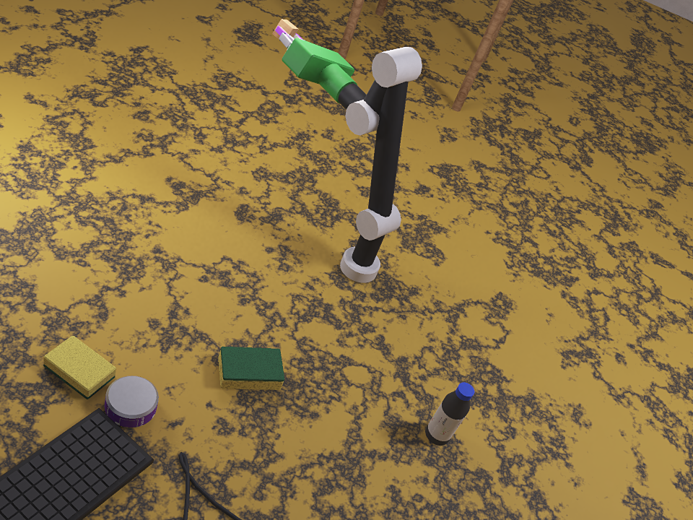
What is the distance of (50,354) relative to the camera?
4.304 feet

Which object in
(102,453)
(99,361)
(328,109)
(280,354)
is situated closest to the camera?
(102,453)

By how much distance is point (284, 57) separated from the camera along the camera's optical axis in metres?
1.54

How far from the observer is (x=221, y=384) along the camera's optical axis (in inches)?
54.49

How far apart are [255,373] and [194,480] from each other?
0.739ft

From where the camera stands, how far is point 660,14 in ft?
11.28

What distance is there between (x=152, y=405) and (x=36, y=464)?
0.20m

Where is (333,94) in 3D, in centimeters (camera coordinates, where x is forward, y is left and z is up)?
(153.8, 2.5, 32.4)

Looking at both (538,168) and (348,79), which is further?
(538,168)

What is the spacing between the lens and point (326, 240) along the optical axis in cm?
175.3

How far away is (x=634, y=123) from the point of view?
2605 mm

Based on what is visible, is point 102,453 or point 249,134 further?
point 249,134

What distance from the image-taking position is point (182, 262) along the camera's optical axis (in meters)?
1.58

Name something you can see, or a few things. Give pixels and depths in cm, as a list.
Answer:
- can [131,401]: 128.2 cm
- bottle [450,414]: 137.9 cm

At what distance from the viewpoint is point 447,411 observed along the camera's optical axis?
1379 millimetres

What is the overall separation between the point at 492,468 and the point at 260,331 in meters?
0.51

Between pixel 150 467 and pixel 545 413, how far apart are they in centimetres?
78.1

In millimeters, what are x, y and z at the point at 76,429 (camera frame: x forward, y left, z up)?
(1240, 428, -268)
